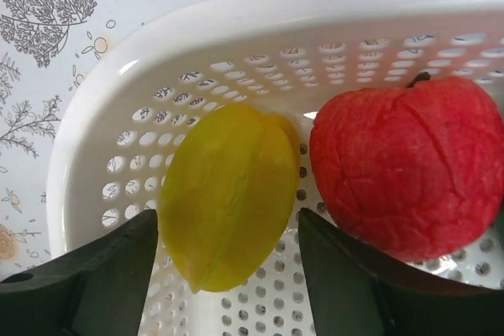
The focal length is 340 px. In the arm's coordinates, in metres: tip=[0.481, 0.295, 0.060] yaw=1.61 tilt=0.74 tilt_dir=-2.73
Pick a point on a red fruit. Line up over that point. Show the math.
Red fruit: at (406, 166)
Where the gripper would land: (227, 217)
Gap right in the picture ≈ 0.064 m
Gap up in the picture ≈ 0.032 m
Picture right, in the arm's axes = (cos(yaw), sin(yaw)) = (cos(1.61), sin(1.61)) = (-0.039, 0.999)
Picture up, in the arm's axes = (-sin(yaw), cos(yaw)) = (-0.999, -0.039)
Move = gap right × picture right + gap up × picture up = 0.064 × (-0.039, 0.999) + 0.032 × (-0.999, -0.039) = (-0.034, 0.063) m
Target = tip + move = (0.481, 0.295) + (-0.034, 0.063) = (0.447, 0.358) m
Length of the move = √((-0.034)² + 0.063²) = 0.072 m
Lined up already (within 0.02 m)? 0.072 ≥ 0.02, so no
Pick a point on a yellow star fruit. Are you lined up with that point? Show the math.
Yellow star fruit: at (226, 187)
Where the gripper would land: (227, 217)
Gap right in the picture ≈ 0.006 m
Gap up in the picture ≈ 0.018 m
Picture right, in the arm's axes = (cos(yaw), sin(yaw)) = (cos(1.61), sin(1.61)) = (-0.039, 0.999)
Picture up, in the arm's axes = (-sin(yaw), cos(yaw)) = (-0.999, -0.039)
Move = gap right × picture right + gap up × picture up = 0.006 × (-0.039, 0.999) + 0.018 × (-0.999, -0.039) = (-0.018, 0.005) m
Target = tip + move = (0.481, 0.295) + (-0.018, 0.005) = (0.463, 0.300) m
Length of the move = √((-0.018)² + 0.005²) = 0.019 m
Lined up (within 0.02 m)? 0.019 < 0.02, so yes
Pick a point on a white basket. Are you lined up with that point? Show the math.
White basket: at (213, 42)
Where the gripper would land: (227, 217)
Gap right in the picture ≈ 0.012 m, after correcting for the viewing angle (in raw pixels, the point is left of the landing spot)
Gap up in the picture ≈ 0.066 m
Picture right, in the arm's axes = (cos(yaw), sin(yaw)) = (cos(1.61), sin(1.61)) = (-0.039, 0.999)
Picture up, in the arm's axes = (-sin(yaw), cos(yaw)) = (-0.999, -0.039)
Move = gap right × picture right + gap up × picture up = 0.012 × (-0.039, 0.999) + 0.066 × (-0.999, -0.039) = (-0.066, 0.009) m
Target = tip + move = (0.481, 0.295) + (-0.066, 0.009) = (0.415, 0.304) m
Length of the move = √((-0.066)² + 0.009²) = 0.067 m
Lined up (within 0.02 m)? 0.067 ≥ 0.02, so no
